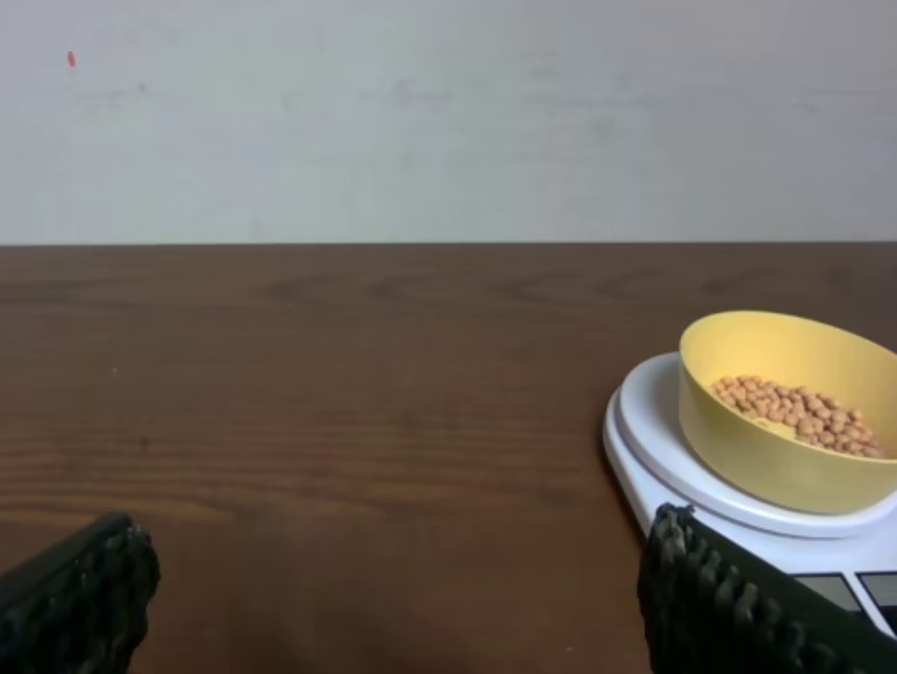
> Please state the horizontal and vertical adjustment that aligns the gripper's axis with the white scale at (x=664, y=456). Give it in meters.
0.13 m right / 0.12 m down
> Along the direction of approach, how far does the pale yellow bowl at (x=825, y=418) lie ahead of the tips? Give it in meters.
approximately 0.20 m
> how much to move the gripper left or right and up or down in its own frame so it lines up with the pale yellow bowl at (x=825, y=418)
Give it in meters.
0.22 m right / 0.11 m down
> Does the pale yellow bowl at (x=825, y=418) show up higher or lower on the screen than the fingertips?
higher
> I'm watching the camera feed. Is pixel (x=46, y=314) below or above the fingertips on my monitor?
above
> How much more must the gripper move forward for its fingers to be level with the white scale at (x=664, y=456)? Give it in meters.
approximately 0.18 m
